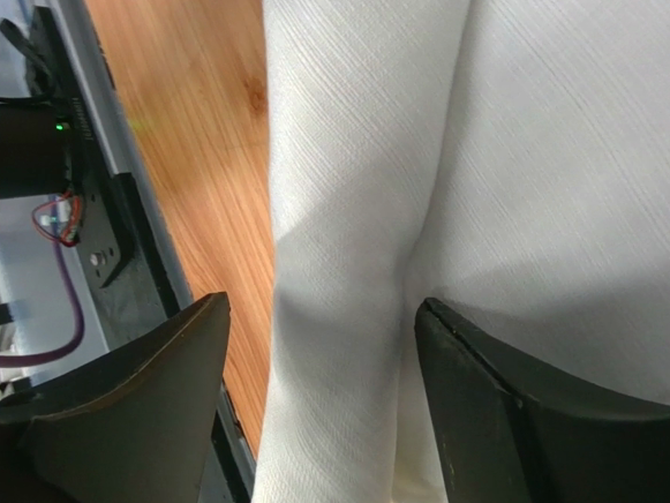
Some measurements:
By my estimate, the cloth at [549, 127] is 0.115 m from the camera.
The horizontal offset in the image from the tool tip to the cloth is 0.052 m to the right.
